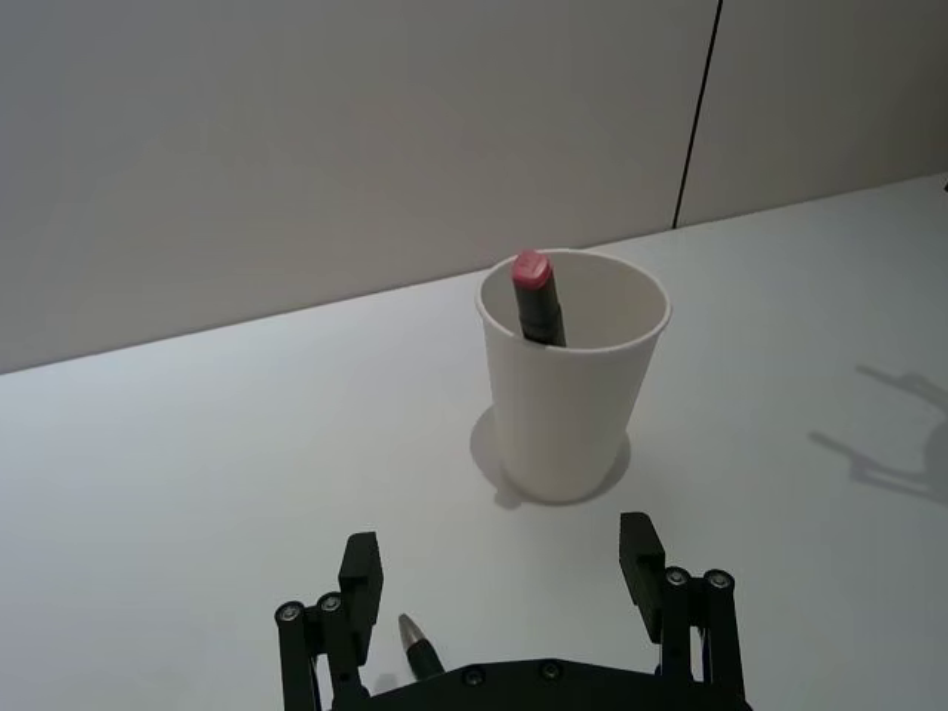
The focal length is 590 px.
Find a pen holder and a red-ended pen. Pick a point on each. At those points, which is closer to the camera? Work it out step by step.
Pen holder: pixel (565, 400), depth ≈ 26.3 cm
Red-ended pen: pixel (535, 288), depth ≈ 21.6 cm
Depths: 21.6 < 26.3
Closer to the camera: red-ended pen
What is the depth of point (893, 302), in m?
0.485
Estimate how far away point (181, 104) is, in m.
0.364
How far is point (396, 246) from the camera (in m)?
0.484
